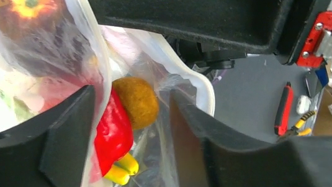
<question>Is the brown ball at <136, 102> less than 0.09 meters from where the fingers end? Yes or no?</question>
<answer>Yes</answer>
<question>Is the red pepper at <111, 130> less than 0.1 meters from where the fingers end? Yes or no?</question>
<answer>Yes</answer>
